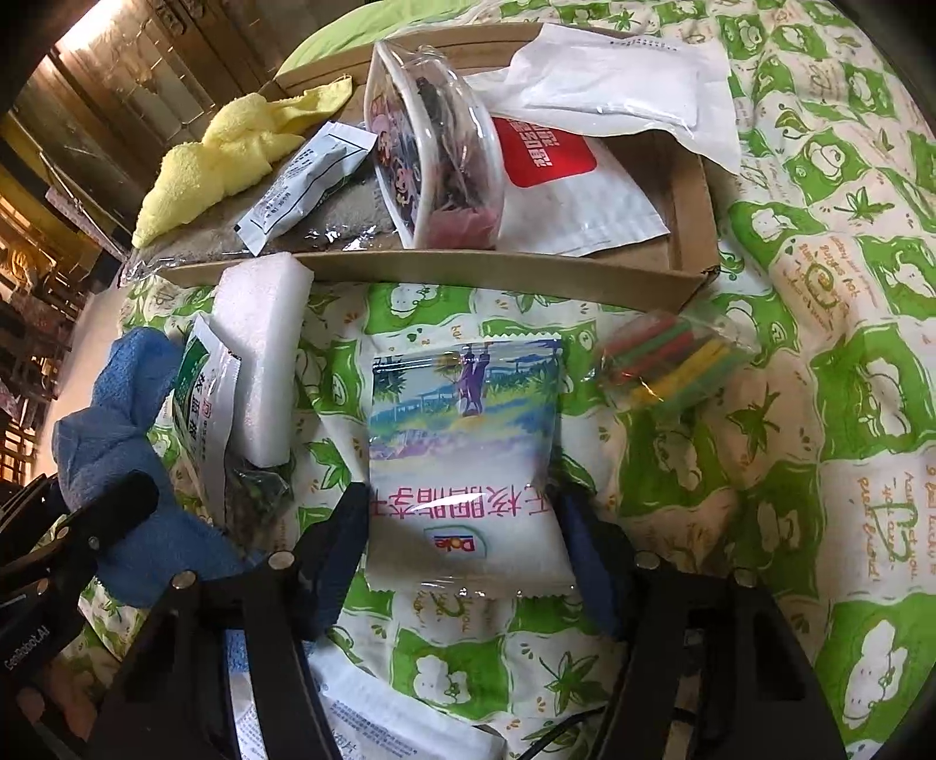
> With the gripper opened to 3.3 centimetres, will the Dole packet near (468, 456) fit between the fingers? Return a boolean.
False
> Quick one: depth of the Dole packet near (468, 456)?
11 centimetres.
